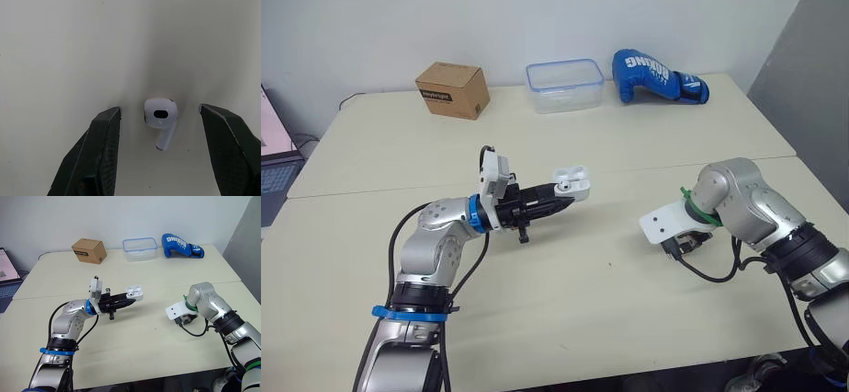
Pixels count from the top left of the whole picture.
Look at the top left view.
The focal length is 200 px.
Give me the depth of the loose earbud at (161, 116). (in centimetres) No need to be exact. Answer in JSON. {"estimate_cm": 10}
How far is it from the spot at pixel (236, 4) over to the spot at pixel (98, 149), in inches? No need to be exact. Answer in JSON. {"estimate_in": 3}
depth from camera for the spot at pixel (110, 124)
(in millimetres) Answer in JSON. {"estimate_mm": 80}
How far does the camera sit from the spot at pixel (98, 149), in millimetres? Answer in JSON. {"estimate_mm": 68}
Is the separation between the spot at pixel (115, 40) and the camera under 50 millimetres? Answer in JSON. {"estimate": false}
